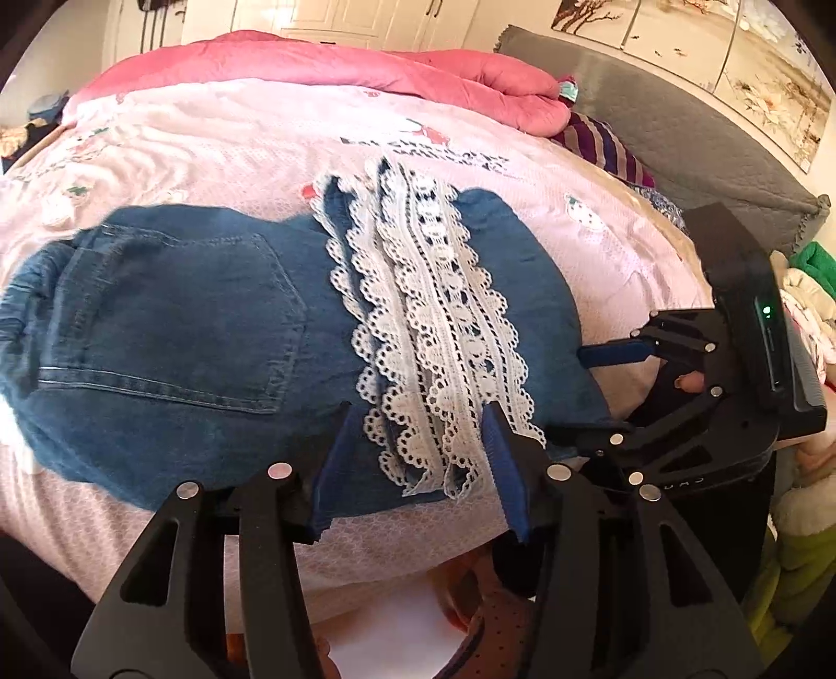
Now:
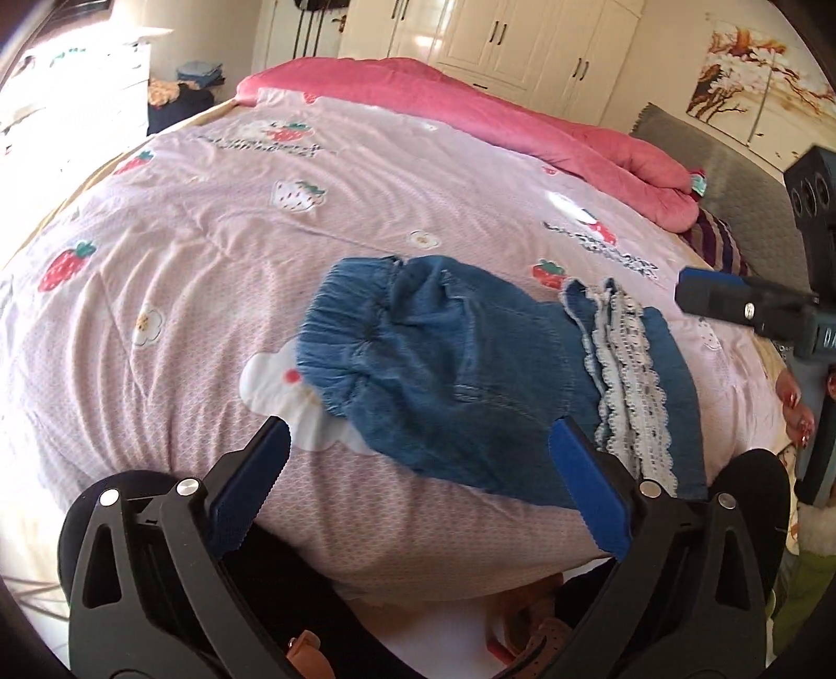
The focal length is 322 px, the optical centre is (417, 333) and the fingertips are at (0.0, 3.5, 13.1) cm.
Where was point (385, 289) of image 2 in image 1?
[41, 274]
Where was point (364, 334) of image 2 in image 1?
[15, 334]
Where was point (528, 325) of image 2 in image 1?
[220, 252]
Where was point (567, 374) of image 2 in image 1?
[285, 304]
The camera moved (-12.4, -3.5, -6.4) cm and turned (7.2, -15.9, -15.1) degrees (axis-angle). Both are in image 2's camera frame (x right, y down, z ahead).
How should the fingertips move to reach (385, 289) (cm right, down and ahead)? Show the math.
Same point in image 1: (41, 274)
Lens distortion: too large to triangulate
Depth ≈ 18.1 cm
Right of the camera = (x - centre x) × depth / focal length = (385 - 417) × 18.1 / 322 = -1.8 cm
Down from the camera = (y - centre y) × depth / focal length = (289 - 333) × 18.1 / 322 = -2.5 cm
Offset = (right, down, depth) - fingertips = (-1.8, -2.5, 18.1) - (0.0, 3.5, 13.1) = (-1.8, -6.0, 5.0) cm
Is that point where the fingertips would close? no
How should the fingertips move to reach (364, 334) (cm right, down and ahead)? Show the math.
Same point in image 1: (15, 334)
Lens distortion: too large to triangulate
Depth ≈ 16.1 cm
Right of the camera = (x - centre x) × depth / focal length = (364 - 417) × 16.1 / 322 = -2.7 cm
Down from the camera = (y - centre y) × depth / focal length = (334 - 333) × 16.1 / 322 = 0.1 cm
Offset = (right, down, depth) - fingertips = (-2.7, 0.1, 16.1) - (0.0, 3.5, 13.1) = (-2.7, -3.4, 3.0) cm
Is that point where the fingertips would close? no
